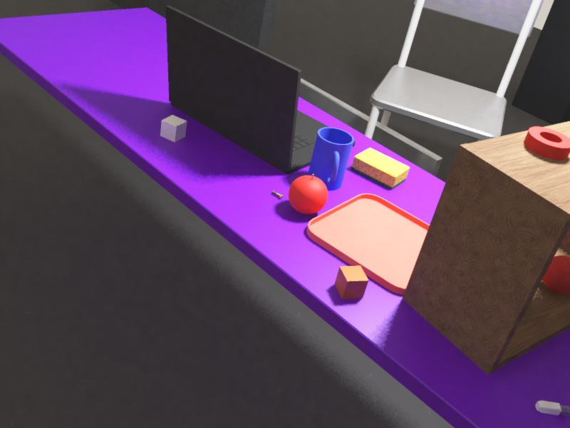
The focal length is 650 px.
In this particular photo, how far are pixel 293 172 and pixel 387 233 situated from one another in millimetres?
242

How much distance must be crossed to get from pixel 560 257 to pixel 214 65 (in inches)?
28.88

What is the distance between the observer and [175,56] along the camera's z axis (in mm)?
1368

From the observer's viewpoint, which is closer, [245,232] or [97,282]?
[245,232]

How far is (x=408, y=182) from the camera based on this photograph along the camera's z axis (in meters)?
1.37

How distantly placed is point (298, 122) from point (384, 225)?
1.287 feet

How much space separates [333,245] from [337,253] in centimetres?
2.6

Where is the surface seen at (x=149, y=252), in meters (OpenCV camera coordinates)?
(-0.415, 0.117, 2.000)

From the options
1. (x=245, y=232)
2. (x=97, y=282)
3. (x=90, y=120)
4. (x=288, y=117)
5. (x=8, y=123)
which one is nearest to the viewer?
(x=245, y=232)

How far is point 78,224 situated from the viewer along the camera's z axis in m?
2.05

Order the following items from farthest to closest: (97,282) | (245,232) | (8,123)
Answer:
(8,123) > (97,282) > (245,232)

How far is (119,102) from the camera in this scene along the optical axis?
1.42 meters

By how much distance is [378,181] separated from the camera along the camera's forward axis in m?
1.33

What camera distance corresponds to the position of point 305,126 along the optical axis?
4.824ft

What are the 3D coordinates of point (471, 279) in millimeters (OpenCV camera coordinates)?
(263, 93, 917)

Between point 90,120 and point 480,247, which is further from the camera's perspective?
point 90,120

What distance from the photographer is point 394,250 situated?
114.1 cm

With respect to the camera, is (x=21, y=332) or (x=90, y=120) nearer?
(x=90, y=120)

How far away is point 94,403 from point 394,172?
2.833 ft

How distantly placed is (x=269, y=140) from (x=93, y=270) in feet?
2.79

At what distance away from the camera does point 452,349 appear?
3.147ft

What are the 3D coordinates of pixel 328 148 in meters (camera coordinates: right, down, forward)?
(0.083, -0.123, 1.227)

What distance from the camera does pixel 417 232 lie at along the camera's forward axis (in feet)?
3.95
